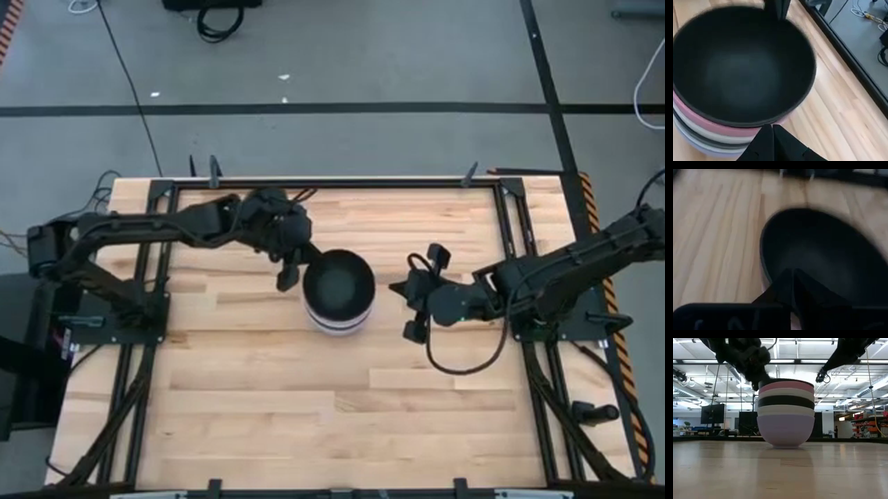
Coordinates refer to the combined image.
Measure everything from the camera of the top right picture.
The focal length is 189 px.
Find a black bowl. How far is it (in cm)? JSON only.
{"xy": [741, 63], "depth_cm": 23.3}
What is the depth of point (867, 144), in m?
0.359
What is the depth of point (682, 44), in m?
0.197
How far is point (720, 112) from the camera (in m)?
0.203
